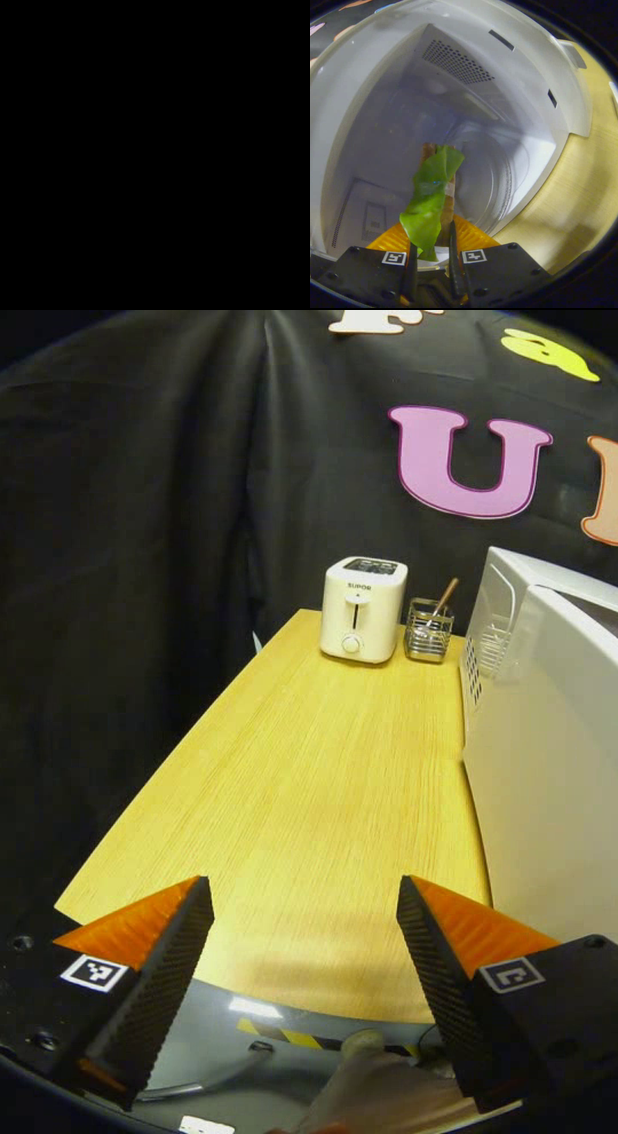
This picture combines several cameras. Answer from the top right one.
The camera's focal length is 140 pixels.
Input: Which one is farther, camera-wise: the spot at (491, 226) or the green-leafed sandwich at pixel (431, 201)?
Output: the spot at (491, 226)
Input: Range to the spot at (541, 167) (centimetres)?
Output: 14.6 cm
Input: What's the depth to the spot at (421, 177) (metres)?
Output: 0.109 m
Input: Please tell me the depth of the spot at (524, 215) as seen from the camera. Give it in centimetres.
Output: 17.4 cm
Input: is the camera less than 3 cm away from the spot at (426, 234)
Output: no
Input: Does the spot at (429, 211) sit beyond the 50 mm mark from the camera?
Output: yes
